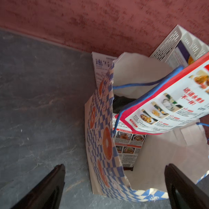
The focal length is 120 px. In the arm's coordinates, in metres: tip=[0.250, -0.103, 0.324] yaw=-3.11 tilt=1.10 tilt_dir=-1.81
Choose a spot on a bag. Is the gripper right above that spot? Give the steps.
Bag: pixel (105, 144)
Where the gripper would land: (64, 179)
Error right in the picture ≈ 0.024 m
Error up in the picture ≈ 0.040 m
Picture right, in the arm's axes = (cos(yaw), sin(yaw)) = (cos(-3.11), sin(-3.11)) = (-1.000, -0.032)
Picture up, in the arm's axes = (-sin(yaw), cos(yaw)) = (0.032, -1.000)
Move = error right * picture right + error up * picture up = 0.024 * (-1.000, -0.032) + 0.040 * (0.032, -1.000) = (-0.023, -0.041) m
Target = tip + move = (0.250, -0.103) + (-0.023, -0.041) = (0.227, -0.144) m
Distance to move = sqrt((-0.023)^2 + (-0.041)^2) = 0.047 m
Lined up (within 0.02 m)? 0.047 >= 0.02, so no
